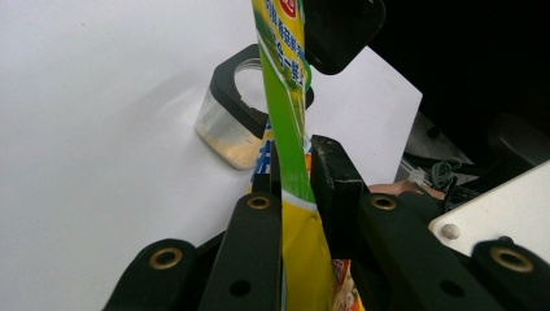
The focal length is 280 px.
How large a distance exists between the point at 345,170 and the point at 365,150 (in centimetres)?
30.0

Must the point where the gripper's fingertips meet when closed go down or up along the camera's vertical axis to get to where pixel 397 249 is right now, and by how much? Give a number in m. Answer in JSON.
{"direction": "down", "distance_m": 0.018}

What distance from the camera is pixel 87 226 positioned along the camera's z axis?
0.208m

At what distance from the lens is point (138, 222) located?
22.4cm

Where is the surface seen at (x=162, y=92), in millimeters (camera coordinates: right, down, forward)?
(-112, -63, 279)

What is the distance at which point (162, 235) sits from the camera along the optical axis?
0.228m

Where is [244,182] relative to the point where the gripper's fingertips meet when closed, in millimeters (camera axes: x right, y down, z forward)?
(-40, 24, 166)

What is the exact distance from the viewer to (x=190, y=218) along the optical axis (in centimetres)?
24.2

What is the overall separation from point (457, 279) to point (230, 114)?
19.1 centimetres

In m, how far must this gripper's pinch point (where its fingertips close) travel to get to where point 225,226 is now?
0.163

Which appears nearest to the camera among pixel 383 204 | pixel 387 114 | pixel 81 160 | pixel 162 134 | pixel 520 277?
pixel 520 277

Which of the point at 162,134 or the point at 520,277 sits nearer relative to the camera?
the point at 520,277

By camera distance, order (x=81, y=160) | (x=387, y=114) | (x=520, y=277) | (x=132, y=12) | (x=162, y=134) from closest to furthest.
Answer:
(x=520, y=277) < (x=81, y=160) < (x=162, y=134) < (x=132, y=12) < (x=387, y=114)

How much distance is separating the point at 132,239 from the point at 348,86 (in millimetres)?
330

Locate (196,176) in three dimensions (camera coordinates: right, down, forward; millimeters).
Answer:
(-72, 20, 259)

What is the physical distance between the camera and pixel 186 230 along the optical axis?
0.237m

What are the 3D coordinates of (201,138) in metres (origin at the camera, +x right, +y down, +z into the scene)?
(-0.072, -0.017, 0.277)

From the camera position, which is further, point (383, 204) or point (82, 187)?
point (82, 187)

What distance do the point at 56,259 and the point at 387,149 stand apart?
0.371 m

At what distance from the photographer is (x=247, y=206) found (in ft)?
0.241

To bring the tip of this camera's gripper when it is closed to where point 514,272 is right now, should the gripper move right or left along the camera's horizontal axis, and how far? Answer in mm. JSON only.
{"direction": "right", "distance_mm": 37}

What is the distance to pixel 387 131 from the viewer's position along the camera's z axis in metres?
0.402

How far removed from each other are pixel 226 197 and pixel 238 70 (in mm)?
115

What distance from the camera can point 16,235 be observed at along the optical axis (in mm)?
189

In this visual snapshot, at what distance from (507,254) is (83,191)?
252 millimetres

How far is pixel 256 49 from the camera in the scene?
243 millimetres

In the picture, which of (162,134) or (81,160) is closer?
(81,160)
